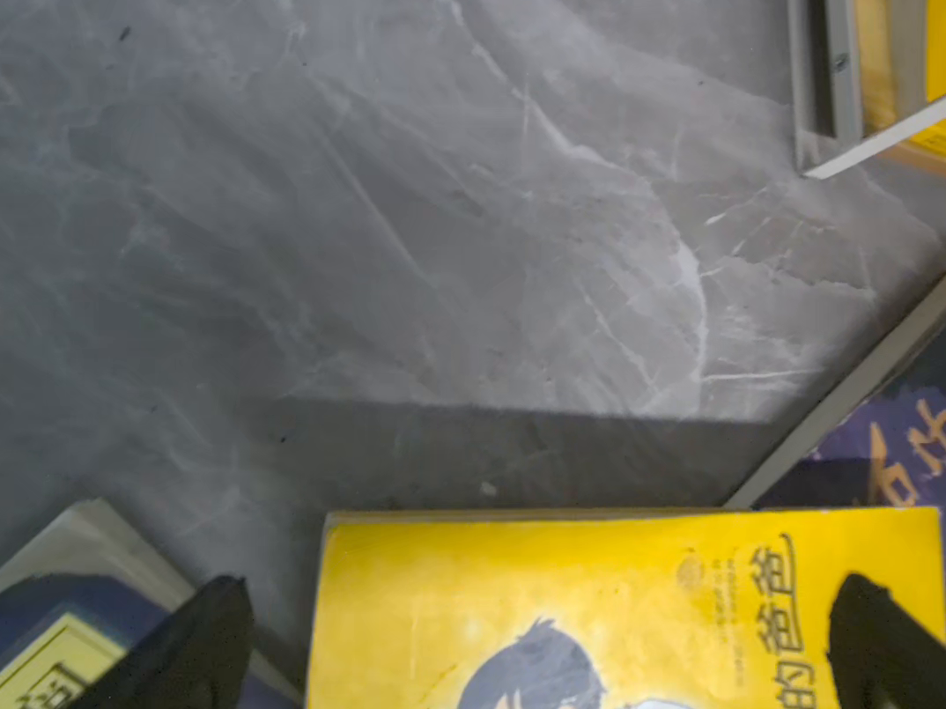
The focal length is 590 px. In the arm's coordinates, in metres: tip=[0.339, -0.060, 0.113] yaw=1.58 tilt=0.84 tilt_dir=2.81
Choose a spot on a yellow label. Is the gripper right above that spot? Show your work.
Yellow label: at (70, 653)
Where the gripper would land: (447, 565)
Gap right in the picture ≈ -0.082 m
Gap up in the picture ≈ -0.015 m
Picture right, in the arm's axes = (cos(yaw), sin(yaw)) = (cos(1.58), sin(1.58)) = (-0.009, 1.000)
Picture up, in the arm's axes = (-sin(yaw), cos(yaw)) = (-1.000, -0.009)
Move = gap right × picture right + gap up × picture up = -0.082 × (-0.009, 1.000) + (-0.015) × (-1.000, -0.009) = (0.016, -0.082) m
New position = tip + move = (0.339, -0.060) + (0.016, -0.082) = (0.355, -0.142) m
Length of the move = √(0.016² + (-0.082)²) = 0.084 m
Lined up (within 0.02 m)? 0.084 ≥ 0.02, so no
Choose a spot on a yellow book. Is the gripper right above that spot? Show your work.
Yellow book: at (528, 657)
Where the gripper would land: (447, 565)
Gap right in the picture ≈ 0.024 m
Gap up in the picture ≈ -0.023 m
Picture right, in the arm's axes = (cos(yaw), sin(yaw)) = (cos(1.58), sin(1.58)) = (-0.009, 1.000)
Picture up, in the arm's axes = (-sin(yaw), cos(yaw)) = (-1.000, -0.009)
Move = gap right × picture right + gap up × picture up = 0.024 × (-0.009, 1.000) + (-0.023) × (-1.000, -0.009) = (0.023, 0.024) m
New position = tip + move = (0.339, -0.060) + (0.023, 0.024) = (0.362, -0.036) m
Length of the move = √(0.023² + 0.024²) = 0.033 m
Lined up (within 0.02 m)? 0.033 ≥ 0.02, so no
